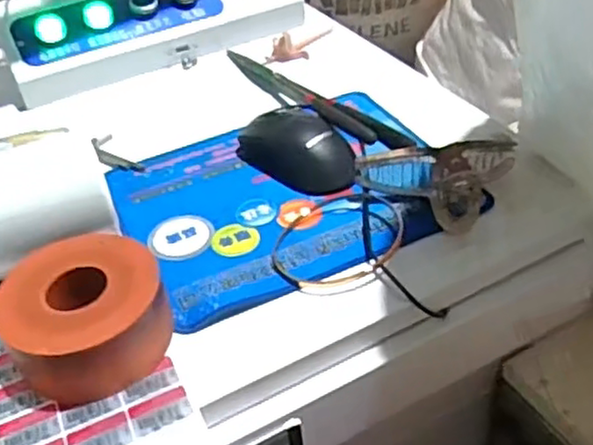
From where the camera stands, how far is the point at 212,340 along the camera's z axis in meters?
0.439

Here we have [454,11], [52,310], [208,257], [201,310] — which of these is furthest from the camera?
[454,11]

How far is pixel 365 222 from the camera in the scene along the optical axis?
0.510 m

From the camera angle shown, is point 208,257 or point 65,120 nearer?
point 208,257

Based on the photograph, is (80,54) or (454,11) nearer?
(80,54)

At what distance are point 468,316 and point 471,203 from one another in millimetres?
80

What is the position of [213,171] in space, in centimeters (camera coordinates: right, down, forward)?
(-7.0, -4.3, 58.6)

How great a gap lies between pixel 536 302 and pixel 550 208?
0.237ft

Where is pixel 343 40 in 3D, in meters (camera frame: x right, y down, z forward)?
(0.052, -0.199, 0.756)

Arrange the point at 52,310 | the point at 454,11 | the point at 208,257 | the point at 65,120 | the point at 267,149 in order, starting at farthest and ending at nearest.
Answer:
the point at 454,11 → the point at 65,120 → the point at 267,149 → the point at 208,257 → the point at 52,310

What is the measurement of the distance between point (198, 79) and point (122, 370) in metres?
0.407

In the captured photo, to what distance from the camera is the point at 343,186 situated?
54.8 centimetres

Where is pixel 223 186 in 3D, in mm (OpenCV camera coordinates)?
(-60, -30, 569)

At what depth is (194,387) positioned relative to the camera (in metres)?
0.411

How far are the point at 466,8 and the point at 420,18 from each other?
182mm

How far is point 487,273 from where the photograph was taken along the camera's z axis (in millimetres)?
488

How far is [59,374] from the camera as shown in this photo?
15.57 inches

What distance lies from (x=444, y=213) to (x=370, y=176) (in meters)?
0.067

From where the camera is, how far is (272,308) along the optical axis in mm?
457

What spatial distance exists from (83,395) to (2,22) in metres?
0.476

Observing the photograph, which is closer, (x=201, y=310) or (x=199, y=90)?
(x=201, y=310)

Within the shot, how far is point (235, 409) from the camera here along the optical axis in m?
0.406

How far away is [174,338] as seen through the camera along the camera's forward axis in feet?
1.464
